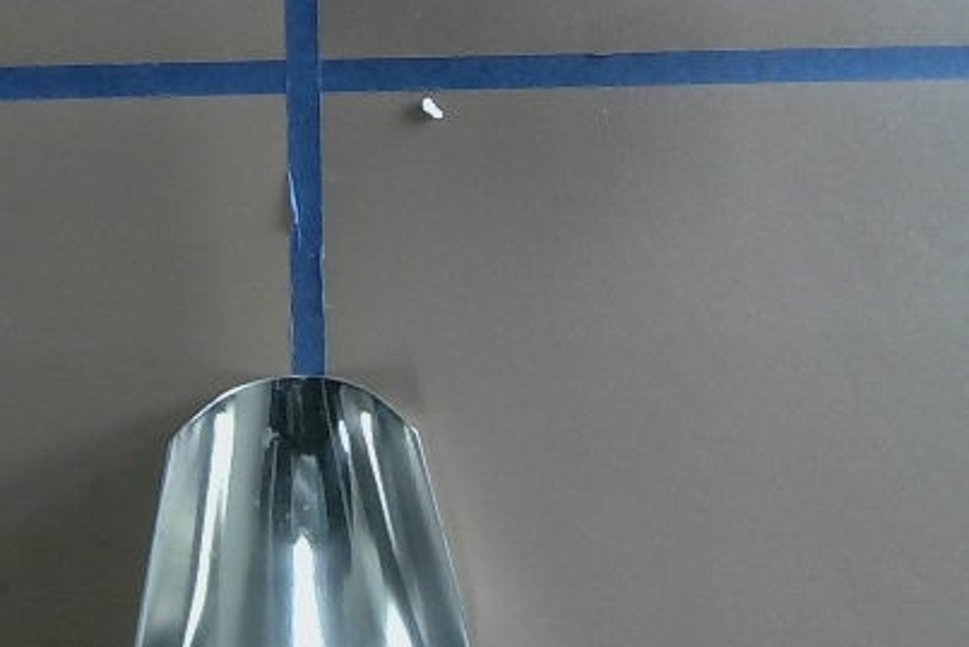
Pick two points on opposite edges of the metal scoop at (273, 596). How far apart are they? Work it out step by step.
Real size ≈ 8.8 cm
Edges: (143, 596), (460, 596)
Size in pixels = 460 − 143 = 317 px
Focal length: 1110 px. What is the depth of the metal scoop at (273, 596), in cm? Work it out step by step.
Distance from the camera = focal length × real size / size in pixels = 1110 × 8.8 / 317 = 30.8 cm
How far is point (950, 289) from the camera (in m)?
0.334
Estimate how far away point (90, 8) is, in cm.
32.8
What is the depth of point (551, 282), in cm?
33.1
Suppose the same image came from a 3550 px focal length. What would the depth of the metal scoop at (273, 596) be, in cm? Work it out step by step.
Distance from the camera = focal length × real size / size in pixels = 3550 × 8.8 / 317 = 98.5 cm
